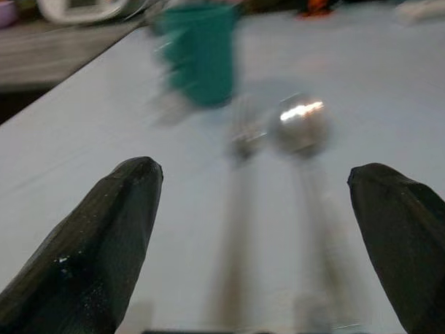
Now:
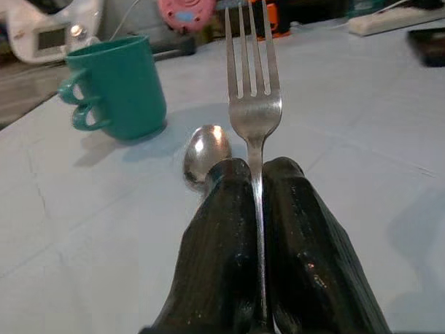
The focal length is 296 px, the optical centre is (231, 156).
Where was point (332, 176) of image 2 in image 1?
[418, 151]
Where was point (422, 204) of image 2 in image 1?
out of view
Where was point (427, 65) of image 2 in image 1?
out of view
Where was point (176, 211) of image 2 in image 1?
[280, 171]
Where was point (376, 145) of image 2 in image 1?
out of view
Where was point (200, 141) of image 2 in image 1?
[293, 110]
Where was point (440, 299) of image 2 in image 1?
out of view
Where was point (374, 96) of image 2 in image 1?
[438, 84]
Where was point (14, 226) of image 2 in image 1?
hidden
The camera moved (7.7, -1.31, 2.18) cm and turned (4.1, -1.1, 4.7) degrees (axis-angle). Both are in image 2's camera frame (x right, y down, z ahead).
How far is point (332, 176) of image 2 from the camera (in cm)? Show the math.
Same point in image 1: (418, 151)
Lens distortion: small
With the camera's turn undone = (418, 151) rotated by (-4.1, 1.1, -4.7) degrees = (426, 157)
Shift in x = 426 - 332 = 94 px
Pixels from centre = 426 - 231 = 195 px
Depth = (focal length * move right - pixels from centre * move ahead) / shift = (296 * 7.7 - 195 * 2.18) / 94 = (2279.2 - 425.1) / 94 = 1854.1 / 94 = 19.7 cm
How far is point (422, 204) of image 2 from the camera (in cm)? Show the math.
Same point in image 1: out of view, so can't triangulate
Depth by eye ≈ 16.2 cm
